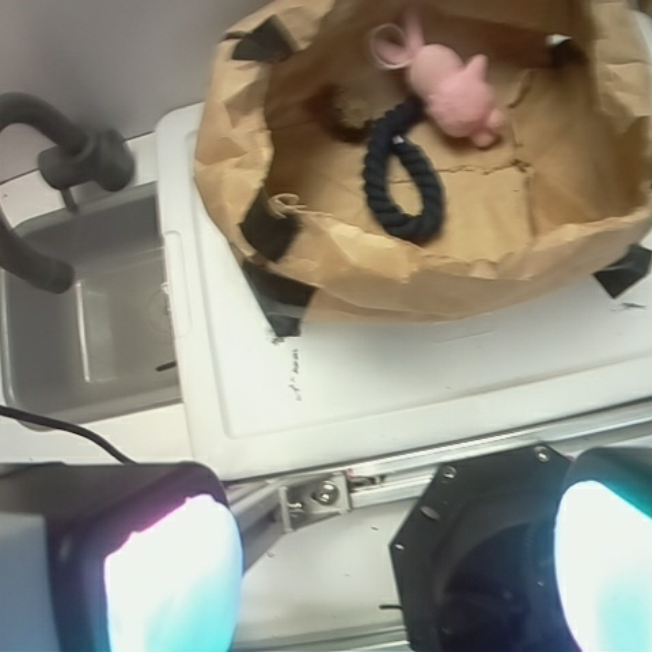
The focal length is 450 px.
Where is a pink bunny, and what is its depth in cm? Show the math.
Pixel: (453, 87)
Edge pixels: (400, 27), (498, 129)
Size in the image = √((498 − 400)² + (129 − 27)²) = 141 px
True size ≈ 9.4 cm
Depth = focal length × true size ÷ size in the image = 450 × 9.4 ÷ 141 = 30.0 cm
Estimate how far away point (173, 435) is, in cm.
33.2
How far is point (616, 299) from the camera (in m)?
0.295
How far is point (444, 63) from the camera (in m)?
0.282
